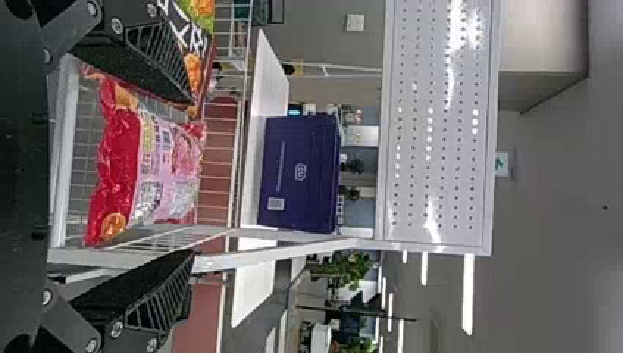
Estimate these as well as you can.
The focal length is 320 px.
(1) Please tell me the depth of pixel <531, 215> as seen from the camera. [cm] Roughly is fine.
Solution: 261 centimetres
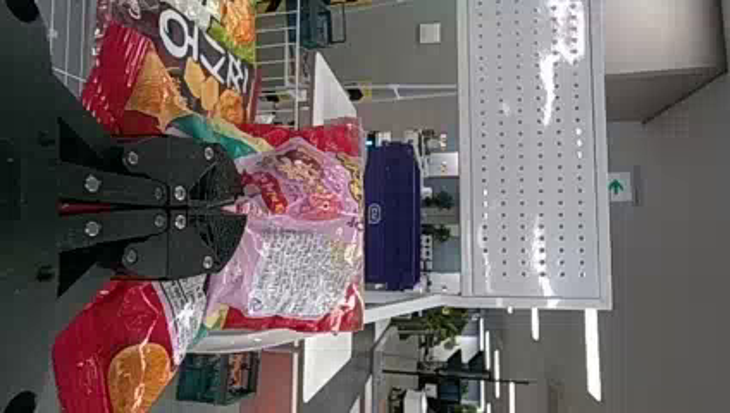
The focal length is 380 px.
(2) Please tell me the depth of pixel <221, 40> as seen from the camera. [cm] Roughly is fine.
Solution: 48 centimetres
